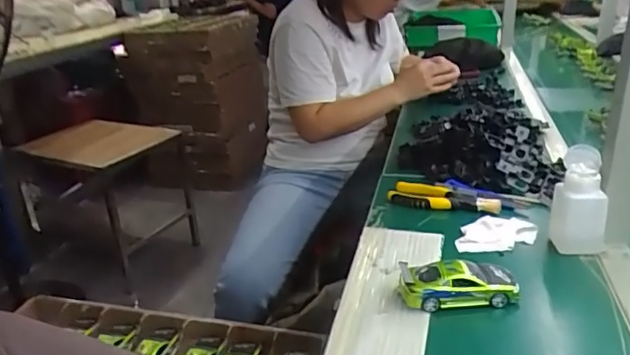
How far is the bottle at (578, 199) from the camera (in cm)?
69.0
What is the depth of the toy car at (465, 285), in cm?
60.2
